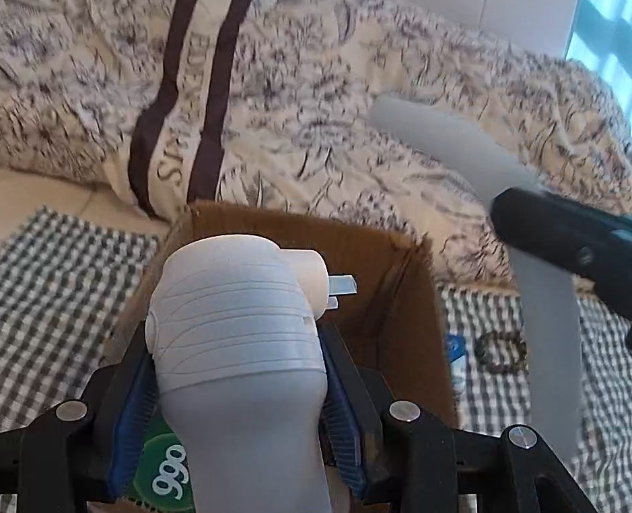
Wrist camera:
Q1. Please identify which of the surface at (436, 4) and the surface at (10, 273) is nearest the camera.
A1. the surface at (10, 273)

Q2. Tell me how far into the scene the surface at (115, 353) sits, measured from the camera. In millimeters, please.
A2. about 235 mm

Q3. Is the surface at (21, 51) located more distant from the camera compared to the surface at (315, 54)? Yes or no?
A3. no

